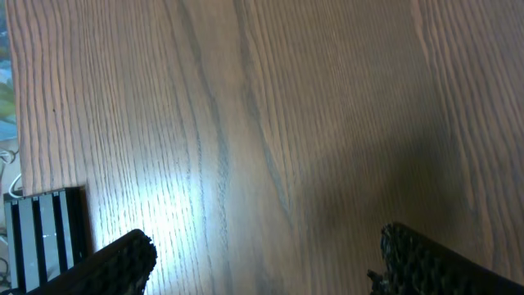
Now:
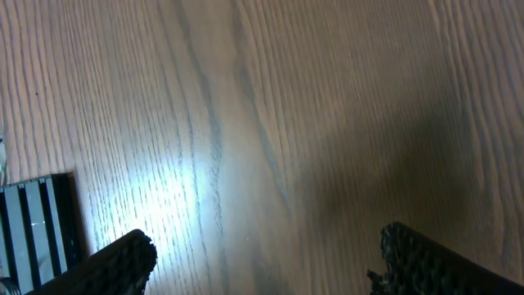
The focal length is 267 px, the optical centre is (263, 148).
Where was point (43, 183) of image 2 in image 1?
[57, 196]
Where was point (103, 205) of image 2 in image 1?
[112, 218]
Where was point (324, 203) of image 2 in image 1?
[324, 219]
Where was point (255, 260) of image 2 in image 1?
[258, 273]
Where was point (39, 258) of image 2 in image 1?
[48, 269]
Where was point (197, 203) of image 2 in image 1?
[204, 217]
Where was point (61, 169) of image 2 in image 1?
[74, 182]
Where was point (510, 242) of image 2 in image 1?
[499, 258]
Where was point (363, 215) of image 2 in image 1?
[361, 231]
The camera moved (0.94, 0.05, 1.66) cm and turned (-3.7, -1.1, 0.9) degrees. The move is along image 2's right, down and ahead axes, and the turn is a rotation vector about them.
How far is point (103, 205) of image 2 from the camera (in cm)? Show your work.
Same point in image 1: (112, 218)
Lens distortion: small
With the camera's turn undone = (112, 218) rotated by (3.7, 1.1, -0.9) degrees = (122, 201)
Parallax in x = 122 - 103 = 19 px
Pixels from centre = 122 - 263 = -141 px
Depth = (focal length · move right - pixels from centre · move ahead) / parallax = (267 · 0.94 - (-141) · 1.66) / 19 = (250.98 - (-234.06)) / 19 = 485.04 / 19 = 25.5 cm
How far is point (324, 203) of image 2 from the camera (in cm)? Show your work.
Same point in image 1: (324, 219)
Lens distortion: small
With the camera's turn undone = (324, 219) rotated by (3.7, 1.1, -0.9) degrees = (329, 200)
Parallax in x = 329 - 324 = 5 px, too small to triangulate
Estimated depth ≈ 25.0 cm
